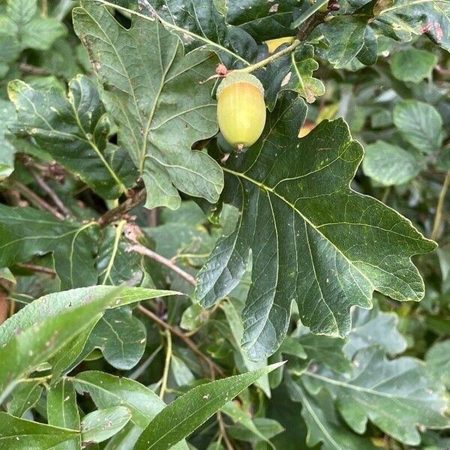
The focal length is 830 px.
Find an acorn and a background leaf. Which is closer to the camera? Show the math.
Acorn: at (241, 109), depth ~ 25.5 cm
Background leaf: at (386, 396), depth ~ 40.3 cm
Compare the depths: 25.5 < 40.3
Answer: acorn
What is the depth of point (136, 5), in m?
0.270
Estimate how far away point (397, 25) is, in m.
0.272
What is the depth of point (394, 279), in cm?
25.9
